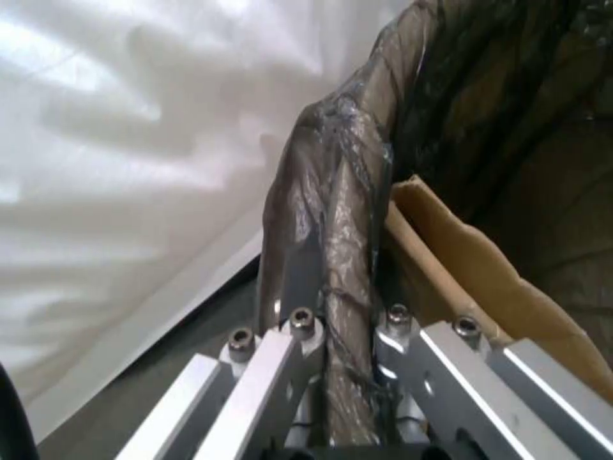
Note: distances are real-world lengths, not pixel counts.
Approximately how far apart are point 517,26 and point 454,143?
50 millimetres

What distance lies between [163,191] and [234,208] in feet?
0.221

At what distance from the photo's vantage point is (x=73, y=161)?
0.217 metres

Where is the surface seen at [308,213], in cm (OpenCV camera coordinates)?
(0.1, -0.6, 13.1)

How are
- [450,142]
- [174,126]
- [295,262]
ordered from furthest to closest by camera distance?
[174,126], [450,142], [295,262]

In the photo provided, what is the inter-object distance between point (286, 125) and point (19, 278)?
228 millimetres

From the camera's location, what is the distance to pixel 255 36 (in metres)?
0.249

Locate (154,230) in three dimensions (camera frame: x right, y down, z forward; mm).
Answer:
(-129, -1, 267)

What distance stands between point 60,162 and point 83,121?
0.026 metres

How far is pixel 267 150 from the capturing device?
0.958 feet

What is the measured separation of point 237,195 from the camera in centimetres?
29.9

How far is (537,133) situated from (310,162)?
165 millimetres

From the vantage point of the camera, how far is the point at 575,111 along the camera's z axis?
0.613ft

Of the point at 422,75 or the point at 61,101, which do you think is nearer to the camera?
the point at 422,75

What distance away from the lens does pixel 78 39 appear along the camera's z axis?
20.0 centimetres

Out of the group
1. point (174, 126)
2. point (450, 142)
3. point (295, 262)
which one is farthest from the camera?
point (174, 126)

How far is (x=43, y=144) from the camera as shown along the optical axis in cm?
20.7

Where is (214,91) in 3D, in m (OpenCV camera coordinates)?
(-0.072, -0.084, 0.249)

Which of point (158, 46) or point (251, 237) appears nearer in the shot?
point (158, 46)

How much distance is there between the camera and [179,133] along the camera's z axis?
24.6 centimetres

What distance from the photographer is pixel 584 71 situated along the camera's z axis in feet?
0.554

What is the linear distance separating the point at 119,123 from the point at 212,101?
0.068 m

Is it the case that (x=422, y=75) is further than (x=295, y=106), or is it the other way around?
(x=295, y=106)
